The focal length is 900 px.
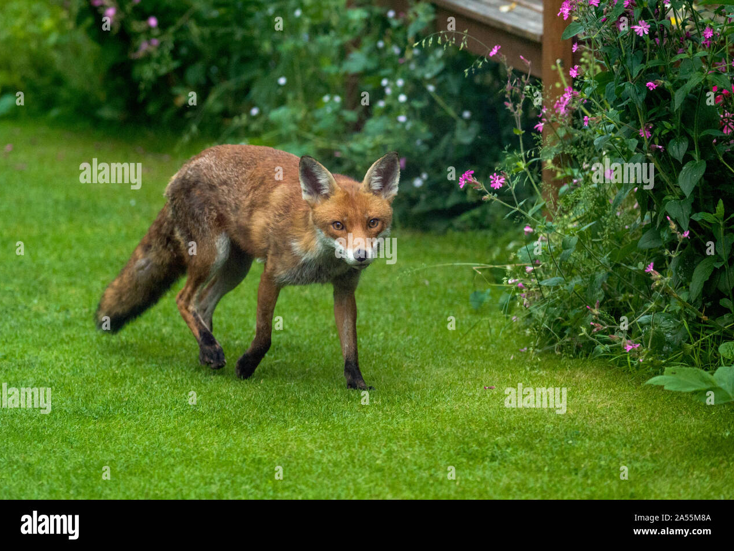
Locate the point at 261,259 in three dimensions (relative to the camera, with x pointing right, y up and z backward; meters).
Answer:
(-0.68, 0.10, -5.83)

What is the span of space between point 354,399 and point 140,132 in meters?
8.14

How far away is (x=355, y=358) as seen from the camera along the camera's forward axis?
5488 millimetres

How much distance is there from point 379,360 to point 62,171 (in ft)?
21.5

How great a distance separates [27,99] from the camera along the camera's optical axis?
13.6m

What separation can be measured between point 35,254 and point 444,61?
4.48 meters

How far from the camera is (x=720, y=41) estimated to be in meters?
4.97

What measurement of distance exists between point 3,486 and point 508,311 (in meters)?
3.61

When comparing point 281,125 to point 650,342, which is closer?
point 650,342

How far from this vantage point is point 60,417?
493cm

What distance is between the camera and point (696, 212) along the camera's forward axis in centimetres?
489

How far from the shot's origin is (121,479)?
415cm

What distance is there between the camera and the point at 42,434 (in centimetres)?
469

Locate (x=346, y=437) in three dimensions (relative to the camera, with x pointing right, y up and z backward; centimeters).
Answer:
(-10, -83, -461)

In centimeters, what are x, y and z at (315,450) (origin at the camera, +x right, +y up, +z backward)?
(-25, -87, -446)

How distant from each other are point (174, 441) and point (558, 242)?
2.85m

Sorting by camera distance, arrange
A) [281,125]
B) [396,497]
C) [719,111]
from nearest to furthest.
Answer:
[396,497] < [719,111] < [281,125]

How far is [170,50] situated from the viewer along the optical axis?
11.9 meters

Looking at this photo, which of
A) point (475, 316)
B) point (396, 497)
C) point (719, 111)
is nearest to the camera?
point (396, 497)

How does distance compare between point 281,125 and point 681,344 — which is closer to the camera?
point 681,344

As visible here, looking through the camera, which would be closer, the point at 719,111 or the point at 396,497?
the point at 396,497

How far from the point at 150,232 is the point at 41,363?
45.7 inches

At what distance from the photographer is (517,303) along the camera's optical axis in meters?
5.87
